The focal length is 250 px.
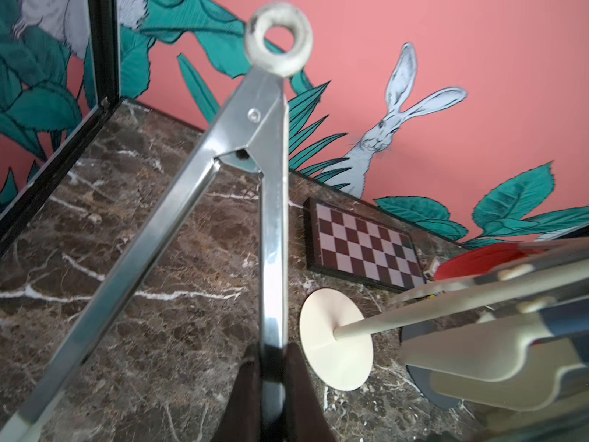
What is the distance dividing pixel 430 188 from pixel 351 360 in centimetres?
47.0

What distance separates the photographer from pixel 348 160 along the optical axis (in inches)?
23.50

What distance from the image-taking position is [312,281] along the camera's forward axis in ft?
1.457

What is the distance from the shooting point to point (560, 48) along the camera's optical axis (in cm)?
44.7

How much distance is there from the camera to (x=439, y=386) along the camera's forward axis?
239 millimetres

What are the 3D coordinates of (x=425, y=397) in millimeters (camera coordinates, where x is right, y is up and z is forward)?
(213, -274, 444)

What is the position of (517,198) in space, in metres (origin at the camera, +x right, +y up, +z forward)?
(0.572, 0.056, 0.708)

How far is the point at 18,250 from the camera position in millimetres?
248

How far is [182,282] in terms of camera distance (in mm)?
328

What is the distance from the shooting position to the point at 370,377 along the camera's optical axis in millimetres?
409

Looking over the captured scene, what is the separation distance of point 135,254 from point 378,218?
24.44 inches

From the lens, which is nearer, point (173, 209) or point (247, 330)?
point (173, 209)

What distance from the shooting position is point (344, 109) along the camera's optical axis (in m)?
0.502

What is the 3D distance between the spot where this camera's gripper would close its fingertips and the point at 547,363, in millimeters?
208

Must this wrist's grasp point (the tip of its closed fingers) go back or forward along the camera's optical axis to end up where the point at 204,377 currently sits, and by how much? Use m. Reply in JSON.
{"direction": "forward", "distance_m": 0.194}

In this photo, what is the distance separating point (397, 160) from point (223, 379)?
54.5 cm

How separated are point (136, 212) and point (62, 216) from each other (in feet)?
0.278

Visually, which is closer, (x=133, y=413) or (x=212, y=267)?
(x=133, y=413)

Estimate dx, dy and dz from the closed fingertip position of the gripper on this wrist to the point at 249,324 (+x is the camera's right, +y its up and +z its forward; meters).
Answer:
(-0.056, -0.089, 0.253)

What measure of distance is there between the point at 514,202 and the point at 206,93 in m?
0.813

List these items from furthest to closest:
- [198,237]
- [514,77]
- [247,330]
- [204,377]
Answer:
[514,77]
[198,237]
[247,330]
[204,377]

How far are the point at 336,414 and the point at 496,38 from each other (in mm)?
590

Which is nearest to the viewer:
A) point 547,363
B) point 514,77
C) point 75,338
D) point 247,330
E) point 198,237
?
point 75,338

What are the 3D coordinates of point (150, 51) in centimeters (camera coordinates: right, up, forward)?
(-25.4, 27.7, 40.0)

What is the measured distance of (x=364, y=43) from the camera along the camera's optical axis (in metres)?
0.419

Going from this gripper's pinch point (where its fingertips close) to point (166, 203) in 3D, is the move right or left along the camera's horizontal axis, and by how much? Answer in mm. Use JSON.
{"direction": "left", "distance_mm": 32}
